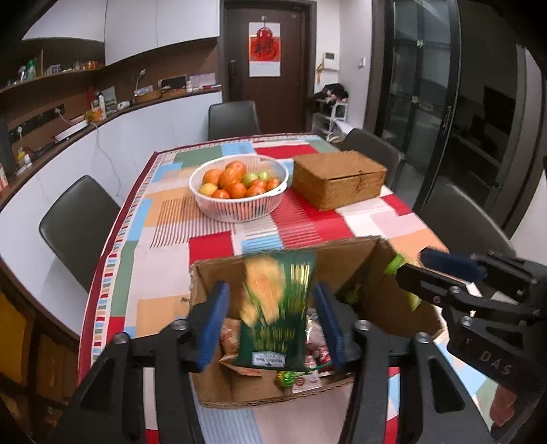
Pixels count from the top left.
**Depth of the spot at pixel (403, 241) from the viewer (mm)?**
441

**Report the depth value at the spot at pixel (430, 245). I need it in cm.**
42.8

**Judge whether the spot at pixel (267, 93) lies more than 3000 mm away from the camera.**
no

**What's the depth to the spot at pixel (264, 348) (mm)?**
103

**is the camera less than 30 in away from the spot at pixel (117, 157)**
no

